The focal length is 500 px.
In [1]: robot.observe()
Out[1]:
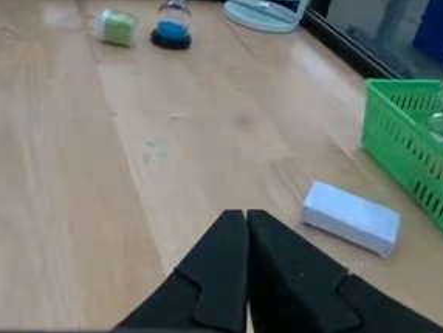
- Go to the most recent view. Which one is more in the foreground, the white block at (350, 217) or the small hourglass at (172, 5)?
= white block
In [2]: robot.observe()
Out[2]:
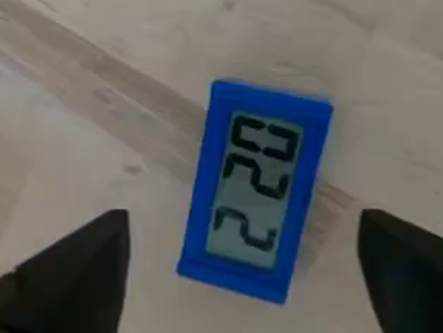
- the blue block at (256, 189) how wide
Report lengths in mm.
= 33
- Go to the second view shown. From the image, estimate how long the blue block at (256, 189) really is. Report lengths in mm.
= 61
